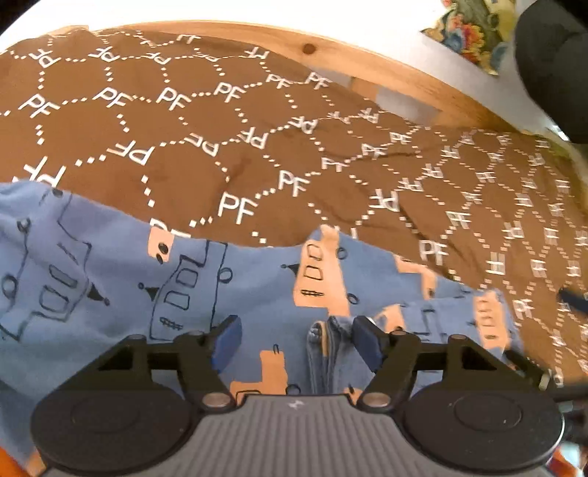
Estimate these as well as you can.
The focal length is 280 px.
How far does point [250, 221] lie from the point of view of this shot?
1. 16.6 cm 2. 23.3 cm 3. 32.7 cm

2.

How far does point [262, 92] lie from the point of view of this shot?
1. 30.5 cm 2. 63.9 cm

1.

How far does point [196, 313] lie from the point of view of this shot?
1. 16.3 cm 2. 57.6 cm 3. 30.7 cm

1.

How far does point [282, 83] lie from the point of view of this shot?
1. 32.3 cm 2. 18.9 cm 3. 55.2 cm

1.

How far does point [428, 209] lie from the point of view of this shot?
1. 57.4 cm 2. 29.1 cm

2.

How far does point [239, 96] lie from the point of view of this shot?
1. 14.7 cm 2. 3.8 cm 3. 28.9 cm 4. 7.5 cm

3.

